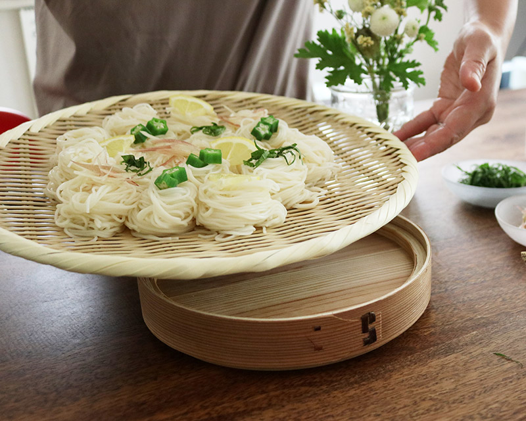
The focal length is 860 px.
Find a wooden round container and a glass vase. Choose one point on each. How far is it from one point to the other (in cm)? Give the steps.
Wooden round container: pixel (298, 305), depth ≈ 72.4 cm
Glass vase: pixel (375, 103), depth ≈ 93.7 cm
Offset in the image plane ≈ 21.6 cm
Depth offset = 93.7 − 72.4 = 21.3 cm
Distance = √(offset in the image plane² + depth offset²) = √(21.6² + 21.3²) = 30.3 cm
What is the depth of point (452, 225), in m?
0.895
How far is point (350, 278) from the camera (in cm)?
75.4
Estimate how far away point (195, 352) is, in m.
0.694
